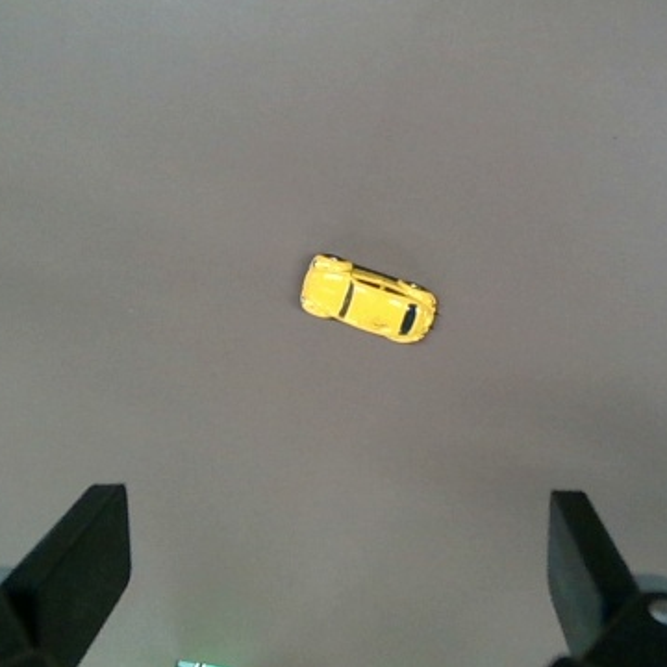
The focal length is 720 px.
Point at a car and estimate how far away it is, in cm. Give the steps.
Pixel: (390, 306)
Opposite edges: (304, 279), (432, 322)
Apparent size = √((432 − 304)² + (322 − 279)²) = 135 px
Physical size ≈ 10.6 cm
Depth = focal length × physical size ÷ apparent size = 720 × 10.6 ÷ 135 = 56.5 cm
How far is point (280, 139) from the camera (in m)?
0.566
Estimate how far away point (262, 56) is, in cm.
55.6
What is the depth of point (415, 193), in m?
0.568
